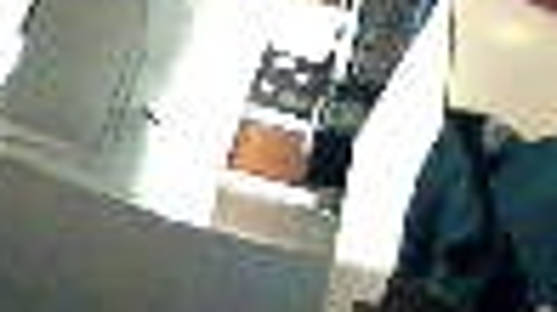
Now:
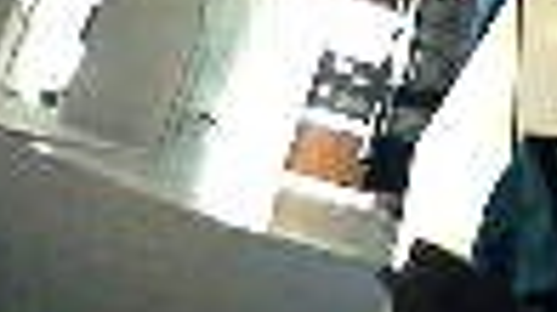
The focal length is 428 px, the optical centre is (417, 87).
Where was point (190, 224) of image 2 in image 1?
[134, 221]
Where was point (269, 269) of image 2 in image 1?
[214, 266]
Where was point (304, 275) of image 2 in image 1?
[247, 272]
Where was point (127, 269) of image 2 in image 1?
[72, 267]
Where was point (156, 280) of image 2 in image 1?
[101, 278]
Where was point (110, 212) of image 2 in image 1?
[54, 209]
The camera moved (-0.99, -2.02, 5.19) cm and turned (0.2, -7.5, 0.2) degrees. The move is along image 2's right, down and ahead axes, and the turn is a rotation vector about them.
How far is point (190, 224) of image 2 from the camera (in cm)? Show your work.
In image 1: (134, 221)
Lens distortion: too large to triangulate
Estimated depth ≈ 199.9 cm
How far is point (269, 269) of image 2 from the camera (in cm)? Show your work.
In image 1: (214, 266)
Lens distortion: too large to triangulate
Estimated depth ≈ 205.9 cm
